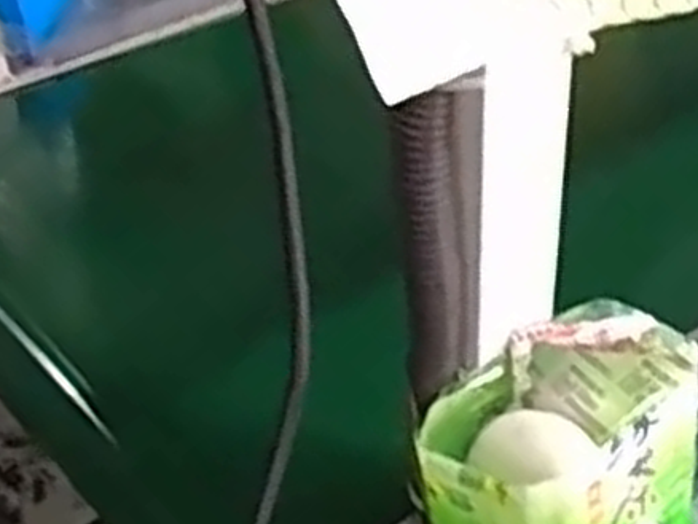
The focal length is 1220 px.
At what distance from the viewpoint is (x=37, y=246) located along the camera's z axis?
1.045 metres

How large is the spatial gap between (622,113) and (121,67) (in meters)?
1.193

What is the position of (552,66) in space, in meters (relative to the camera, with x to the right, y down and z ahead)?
(0.068, -0.066, 0.414)

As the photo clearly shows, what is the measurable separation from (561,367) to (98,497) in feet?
2.321

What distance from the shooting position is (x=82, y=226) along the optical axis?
1.054 meters

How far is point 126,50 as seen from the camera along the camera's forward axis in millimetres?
1015

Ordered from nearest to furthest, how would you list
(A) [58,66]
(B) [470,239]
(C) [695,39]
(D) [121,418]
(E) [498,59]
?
(E) [498,59]
(B) [470,239]
(A) [58,66]
(D) [121,418]
(C) [695,39]

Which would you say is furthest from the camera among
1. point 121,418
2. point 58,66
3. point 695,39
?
point 695,39

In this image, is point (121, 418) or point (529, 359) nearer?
point (529, 359)

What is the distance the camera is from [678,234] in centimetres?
212.1

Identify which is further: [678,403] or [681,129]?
[681,129]

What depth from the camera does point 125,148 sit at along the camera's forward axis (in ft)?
3.387

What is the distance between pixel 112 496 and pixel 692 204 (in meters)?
1.295

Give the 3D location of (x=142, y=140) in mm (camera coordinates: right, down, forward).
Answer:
(-171, -99, 1037)

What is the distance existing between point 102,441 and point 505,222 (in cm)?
71.7

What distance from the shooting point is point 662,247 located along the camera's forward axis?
2144 millimetres

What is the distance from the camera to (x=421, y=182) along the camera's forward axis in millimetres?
428

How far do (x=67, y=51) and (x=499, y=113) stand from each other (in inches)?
27.24

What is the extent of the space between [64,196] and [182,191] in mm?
98

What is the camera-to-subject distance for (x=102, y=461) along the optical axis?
1089 mm

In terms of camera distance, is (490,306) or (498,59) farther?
(490,306)

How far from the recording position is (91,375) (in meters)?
1.087

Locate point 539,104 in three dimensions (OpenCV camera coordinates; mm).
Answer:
(65, -54, 421)
